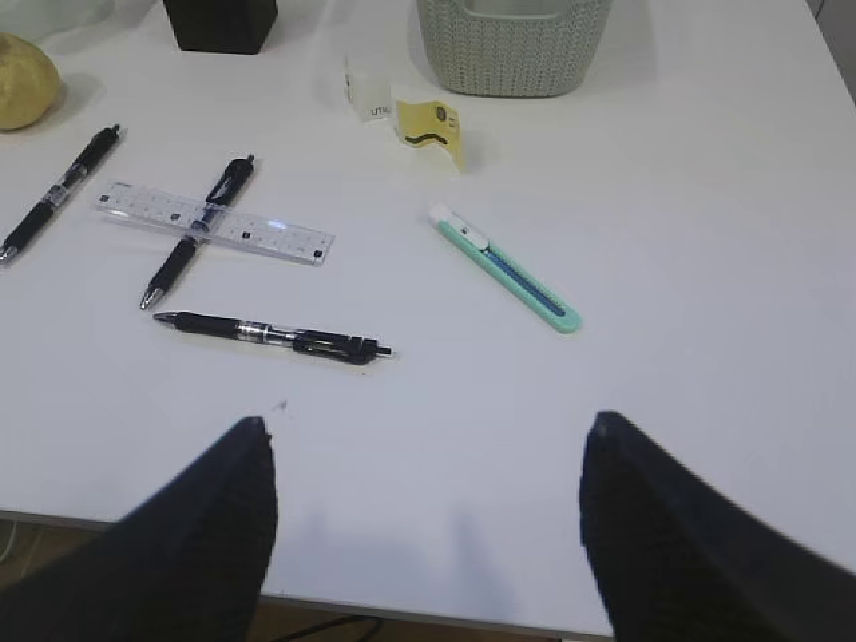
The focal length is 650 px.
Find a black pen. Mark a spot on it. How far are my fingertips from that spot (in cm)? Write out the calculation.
Where the fingertips would meet: pixel (424, 433), depth ≈ 12.1 cm
Black pen: pixel (357, 351), depth ≈ 37.9 cm
Ahead = object depth - fingertip depth = 37.9 - 12.1 = 25.8 cm
Right of the fingertips ≈ -4.1 cm
Down from the fingertips ≈ 0.7 cm
Distance = sqrt(ahead^2 + right^2 + down^2) = sqrt(25.8^2 + (-4.1)^2 + 0.7^2) = 26.1 cm
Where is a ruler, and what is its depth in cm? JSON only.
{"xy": [138, 206], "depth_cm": 45.9}
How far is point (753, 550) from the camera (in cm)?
7.6
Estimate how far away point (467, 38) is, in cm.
48.9
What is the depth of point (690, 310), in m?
0.405
